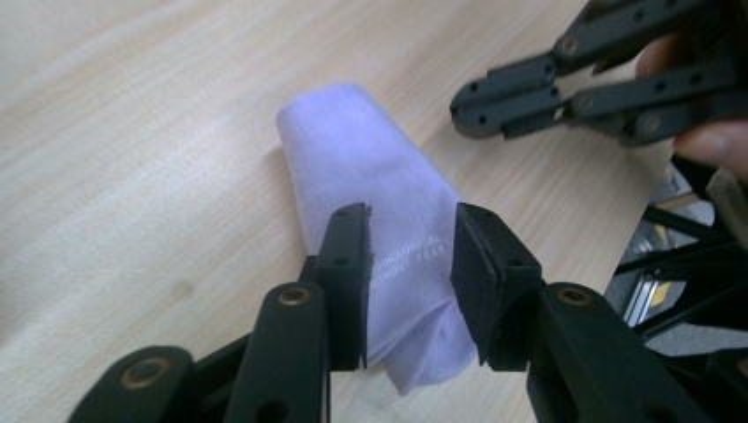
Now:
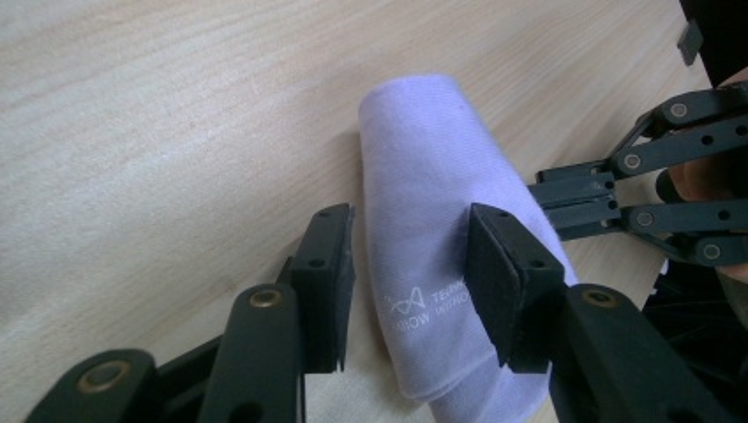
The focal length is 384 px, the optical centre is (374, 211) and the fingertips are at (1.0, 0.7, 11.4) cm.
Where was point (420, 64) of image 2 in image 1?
[344, 72]
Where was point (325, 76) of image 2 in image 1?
[253, 100]
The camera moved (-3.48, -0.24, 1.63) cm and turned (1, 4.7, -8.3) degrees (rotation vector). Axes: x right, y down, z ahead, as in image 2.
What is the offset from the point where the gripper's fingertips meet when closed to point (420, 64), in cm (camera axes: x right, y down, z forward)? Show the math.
Match in image 1: (344, 72)
Lens distortion: small
Corrected for the turn = (344, 72) rotated by (-1, -4.7, 8.3) degrees = (332, 73)
Disparity in x = 332 - 420 = -88 px
Pixels from centre = 332 - 374 = -42 px
Depth = (focal length × move right - pixels from centre × move ahead) / disparity = (384 × (-3.48) - (-42) × 1.63) / (-88) = (-1336.32 - (-68.46)) / (-88) = -1267.86 / (-88) = 14.4 cm
Right of the camera = (x - centre x) × depth / focal length = (420 - 374) × 14.4 / 384 = 1.7 cm
Down from the camera = (y - centre y) × depth / focal length = (64 - 211) × 14.4 / 384 = -5.5 cm
Offset = (right, down, depth) - fingertips = (1.7, -5.5, 14.4) - (1.0, 0.7, 11.4) = (0.7, -6.2, 3.0) cm
Is that point where the fingertips would close? no
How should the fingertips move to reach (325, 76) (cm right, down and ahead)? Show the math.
Match in image 1: (253, 100)
Lens distortion: small
Corrected for the turn = (253, 100) rotated by (-1, -4.7, 8.3) degrees = (236, 85)
Disparity in x = 236 - 325 = -89 px
Pixels from centre = 236 - 374 = -138 px
Depth = (focal length × move right - pixels from centre × move ahead) / disparity = (384 × (-3.48) - (-138) × 1.63) / (-89) = (-1336.32 - (-224.94)) / (-89) = -1111.38 / (-89) = 12.5 cm
Right of the camera = (x - centre x) × depth / focal length = (325 - 374) × 12.5 / 384 = -1.6 cm
Down from the camera = (y - centre y) × depth / focal length = (76 - 211) × 12.5 / 384 = -4.4 cm
Offset = (right, down, depth) - fingertips = (-1.6, -4.4, 12.5) - (1.0, 0.7, 11.4) = (-2.6, -5.1, 1.1) cm
Is that point where the fingertips would close? no
